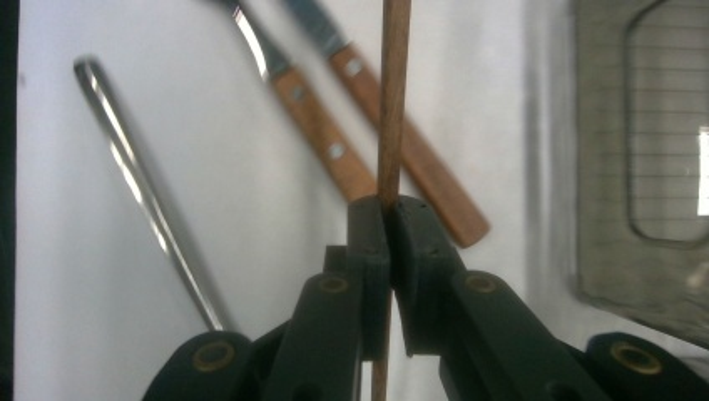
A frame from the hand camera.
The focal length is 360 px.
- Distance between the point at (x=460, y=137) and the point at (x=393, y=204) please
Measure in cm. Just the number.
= 8.6
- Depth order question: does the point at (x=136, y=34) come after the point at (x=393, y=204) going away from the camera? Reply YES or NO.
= YES
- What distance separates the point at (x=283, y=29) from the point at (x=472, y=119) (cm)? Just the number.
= 9.2
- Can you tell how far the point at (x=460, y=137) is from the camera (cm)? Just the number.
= 16.3
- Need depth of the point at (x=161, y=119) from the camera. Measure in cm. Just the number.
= 14.9
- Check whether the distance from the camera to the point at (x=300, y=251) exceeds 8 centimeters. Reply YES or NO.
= YES
